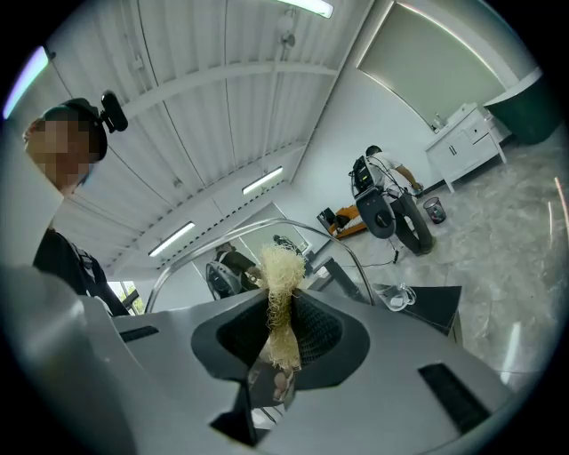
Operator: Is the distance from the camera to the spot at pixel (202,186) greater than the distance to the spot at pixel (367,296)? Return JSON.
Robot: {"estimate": true}
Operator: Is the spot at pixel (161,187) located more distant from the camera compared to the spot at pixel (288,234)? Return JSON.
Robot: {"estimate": false}
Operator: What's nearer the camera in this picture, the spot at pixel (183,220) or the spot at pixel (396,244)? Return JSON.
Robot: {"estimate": "spot at pixel (396,244)"}
